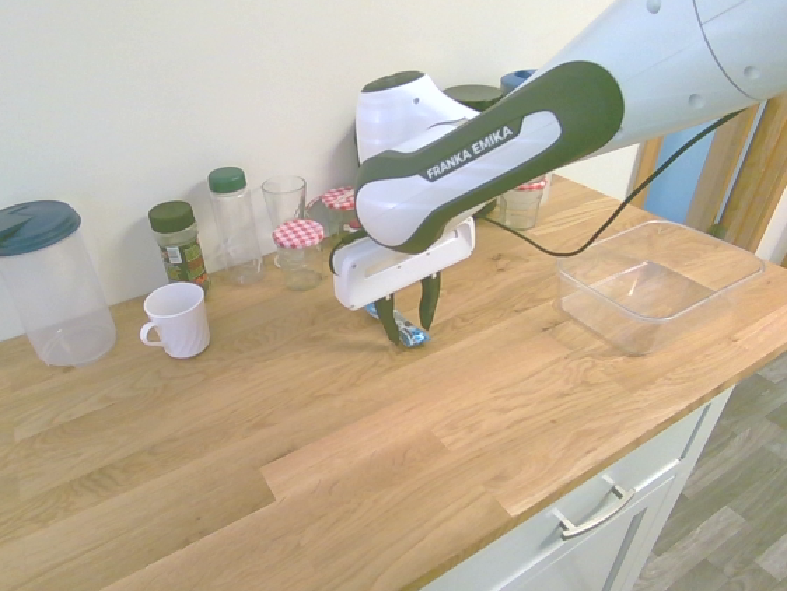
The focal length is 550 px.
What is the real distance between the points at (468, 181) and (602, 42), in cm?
12.5
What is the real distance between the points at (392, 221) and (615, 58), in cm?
20.6
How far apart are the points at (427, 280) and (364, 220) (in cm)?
24.5
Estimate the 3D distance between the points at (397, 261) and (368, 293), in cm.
5.3
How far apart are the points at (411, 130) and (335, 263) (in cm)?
17.4
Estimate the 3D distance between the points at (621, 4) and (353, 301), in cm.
40.4
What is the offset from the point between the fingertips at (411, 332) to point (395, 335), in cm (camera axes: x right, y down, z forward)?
-2.5, 0.3, -3.0
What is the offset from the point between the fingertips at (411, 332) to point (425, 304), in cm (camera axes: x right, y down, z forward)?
1.8, -4.0, -1.1
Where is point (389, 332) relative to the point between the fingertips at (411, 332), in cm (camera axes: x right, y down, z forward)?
-3.3, -0.1, -3.8
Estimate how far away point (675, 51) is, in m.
0.326
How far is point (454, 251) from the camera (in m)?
0.713
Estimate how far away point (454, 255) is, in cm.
71.7
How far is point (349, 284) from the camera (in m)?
0.654
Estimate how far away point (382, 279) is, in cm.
67.6
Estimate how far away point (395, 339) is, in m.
0.754
